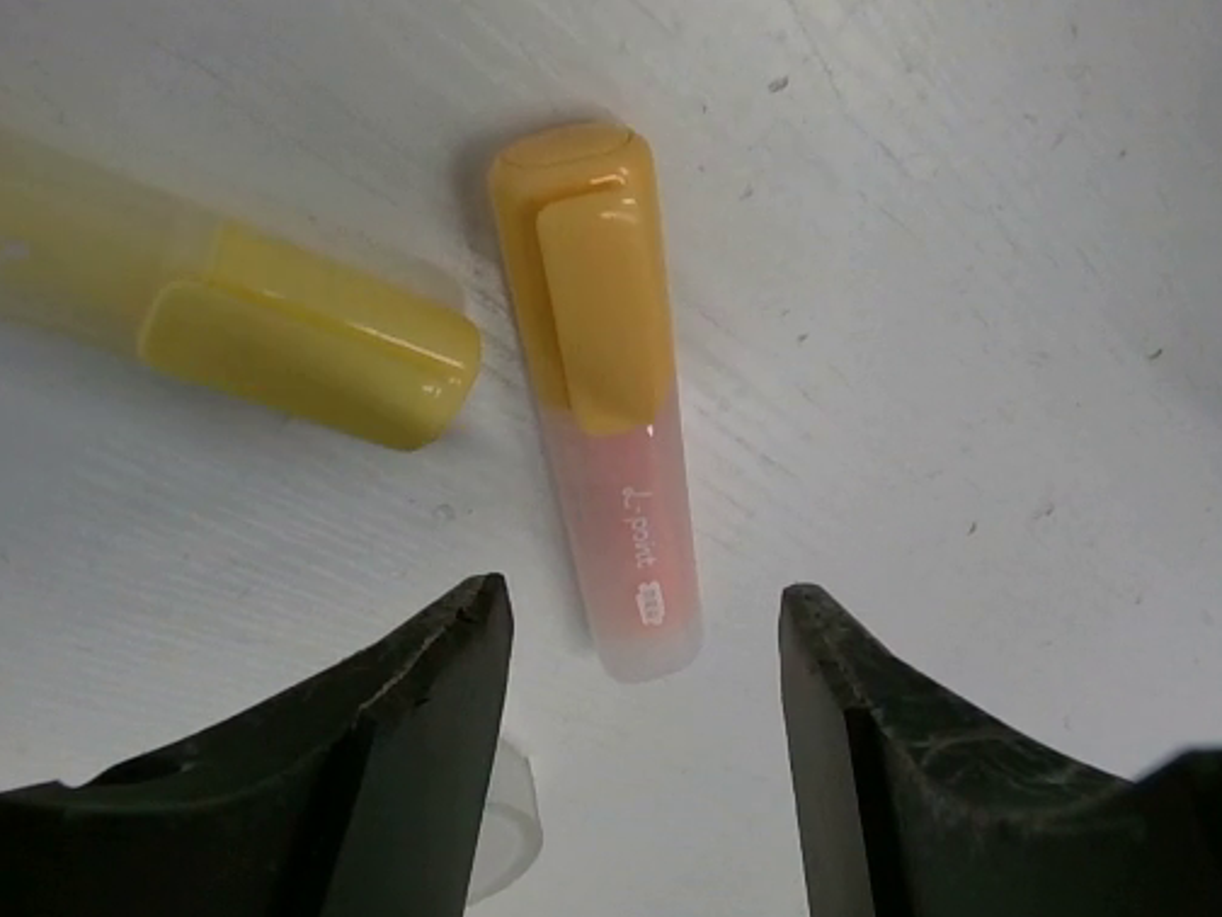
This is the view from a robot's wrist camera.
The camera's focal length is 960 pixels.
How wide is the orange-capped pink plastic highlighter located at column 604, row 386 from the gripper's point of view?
0.024 m.
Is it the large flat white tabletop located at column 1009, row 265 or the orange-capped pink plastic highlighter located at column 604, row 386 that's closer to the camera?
The orange-capped pink plastic highlighter.
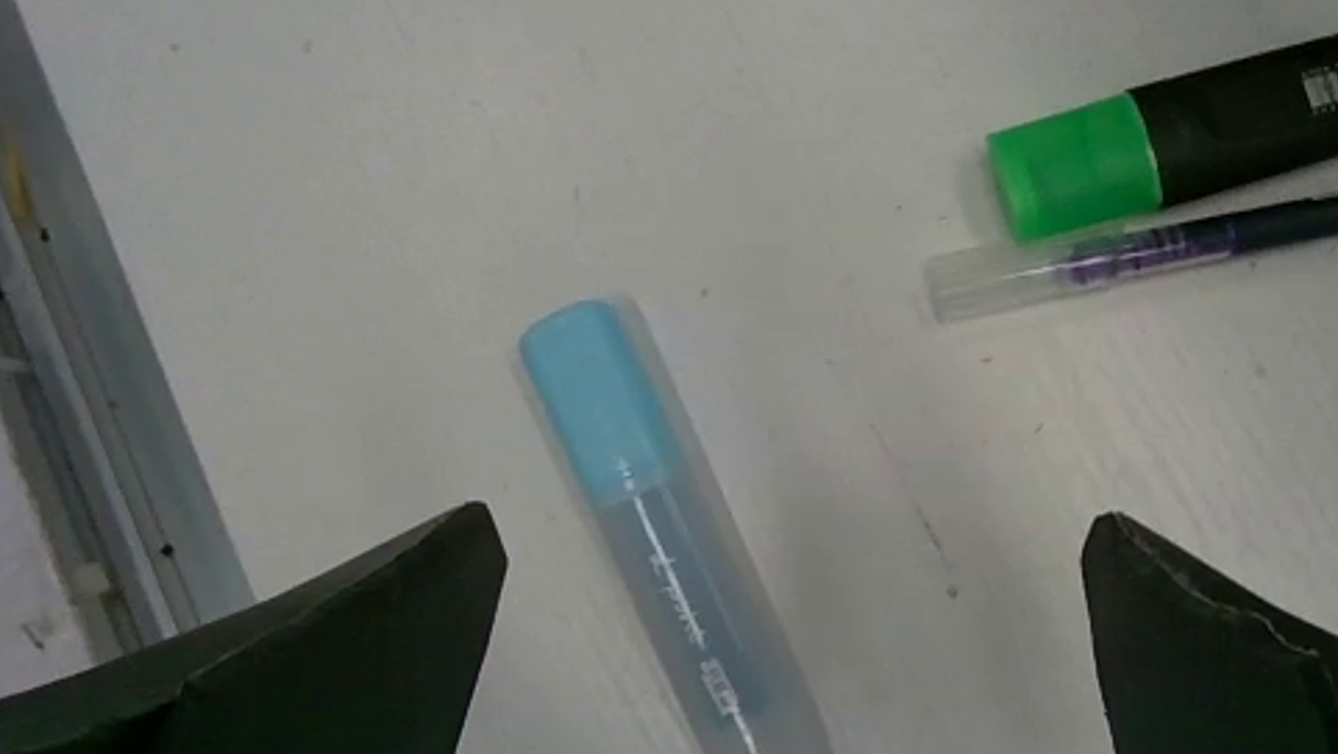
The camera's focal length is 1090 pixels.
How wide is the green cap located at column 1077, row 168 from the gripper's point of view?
0.033 m.
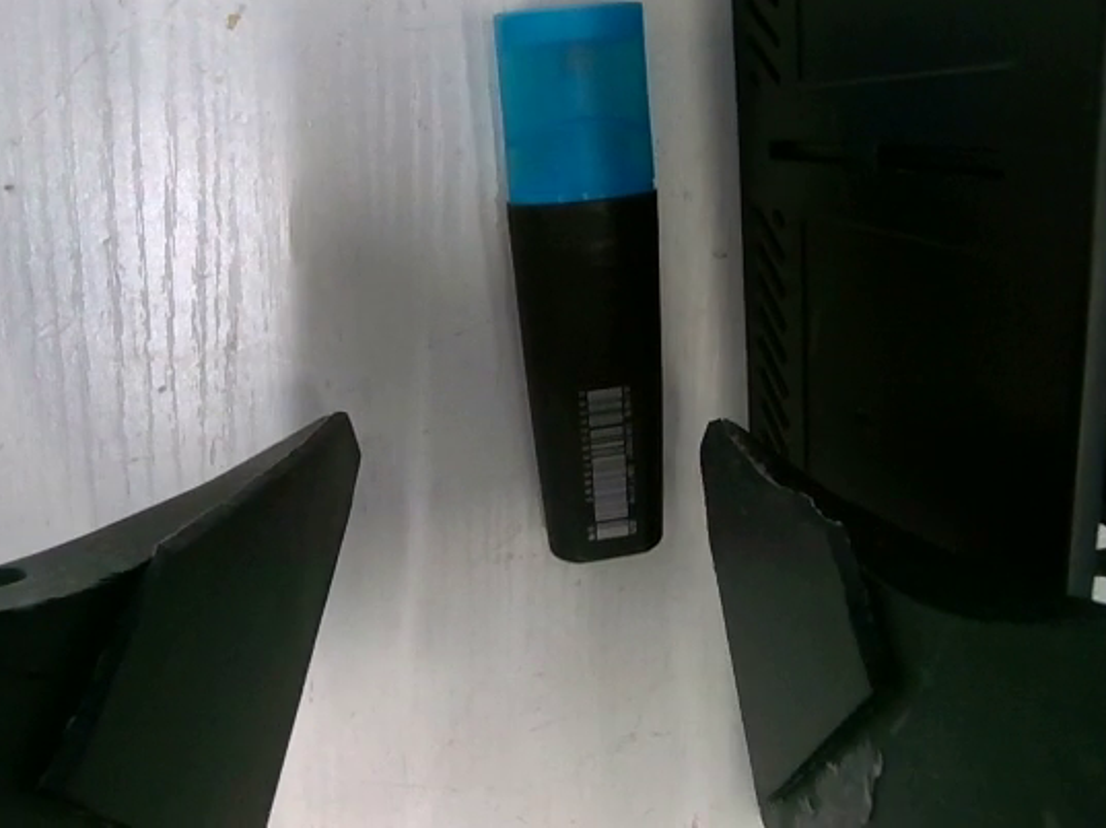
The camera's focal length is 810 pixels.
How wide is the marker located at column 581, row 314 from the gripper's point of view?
0.026 m.
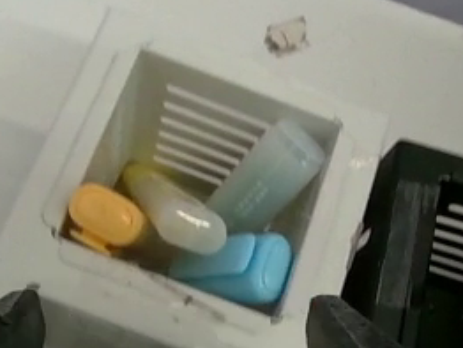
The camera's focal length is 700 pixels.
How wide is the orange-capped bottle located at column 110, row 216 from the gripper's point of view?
0.026 m.
